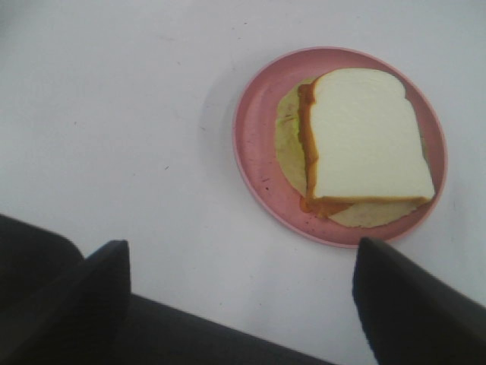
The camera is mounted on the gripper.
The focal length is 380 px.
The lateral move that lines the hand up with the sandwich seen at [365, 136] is 11 cm right.
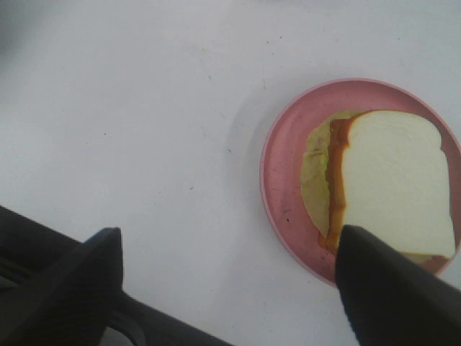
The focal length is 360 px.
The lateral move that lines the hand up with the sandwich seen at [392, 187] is 15 cm right.
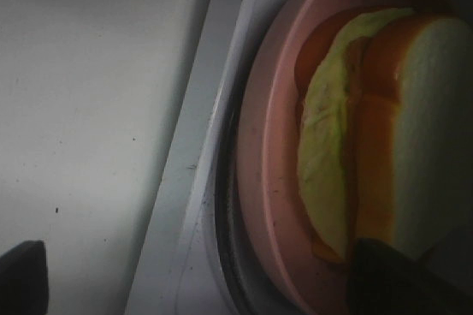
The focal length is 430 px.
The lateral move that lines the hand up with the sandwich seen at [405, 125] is 11 cm right.
